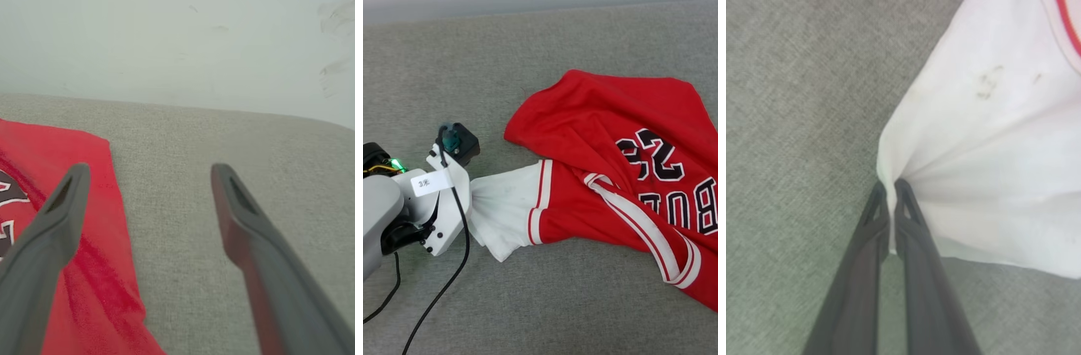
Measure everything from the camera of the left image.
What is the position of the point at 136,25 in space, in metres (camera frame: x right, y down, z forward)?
(-0.067, -0.252, 0.486)

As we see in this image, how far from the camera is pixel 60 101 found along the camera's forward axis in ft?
1.26

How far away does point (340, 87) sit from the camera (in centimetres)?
57.1

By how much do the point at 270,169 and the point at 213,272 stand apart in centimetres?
14.3

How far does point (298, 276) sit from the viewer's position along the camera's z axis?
7.2 centimetres

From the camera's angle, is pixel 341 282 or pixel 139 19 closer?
pixel 341 282

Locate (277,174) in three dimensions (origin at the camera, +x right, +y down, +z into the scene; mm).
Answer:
(99, -4, 316)

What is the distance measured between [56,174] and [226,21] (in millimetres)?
403

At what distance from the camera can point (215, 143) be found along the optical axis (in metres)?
0.34

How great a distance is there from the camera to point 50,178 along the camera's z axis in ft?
0.73

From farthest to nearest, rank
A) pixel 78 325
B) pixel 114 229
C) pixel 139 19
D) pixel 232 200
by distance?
pixel 139 19
pixel 114 229
pixel 78 325
pixel 232 200

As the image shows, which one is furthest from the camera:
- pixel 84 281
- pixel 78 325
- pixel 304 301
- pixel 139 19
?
pixel 139 19

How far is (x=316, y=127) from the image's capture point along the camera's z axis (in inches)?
16.81

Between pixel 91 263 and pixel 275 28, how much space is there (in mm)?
479

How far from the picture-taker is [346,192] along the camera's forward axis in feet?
1.02

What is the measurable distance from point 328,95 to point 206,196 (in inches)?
16.99

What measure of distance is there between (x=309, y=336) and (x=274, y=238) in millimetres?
24

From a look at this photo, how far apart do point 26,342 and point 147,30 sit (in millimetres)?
515

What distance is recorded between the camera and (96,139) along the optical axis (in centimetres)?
28.2

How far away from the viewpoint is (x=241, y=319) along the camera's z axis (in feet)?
0.65

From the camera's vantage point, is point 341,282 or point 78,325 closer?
point 78,325

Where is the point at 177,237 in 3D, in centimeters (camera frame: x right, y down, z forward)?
(-0.1, 4.4, 23.6)

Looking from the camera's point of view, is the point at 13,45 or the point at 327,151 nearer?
the point at 327,151
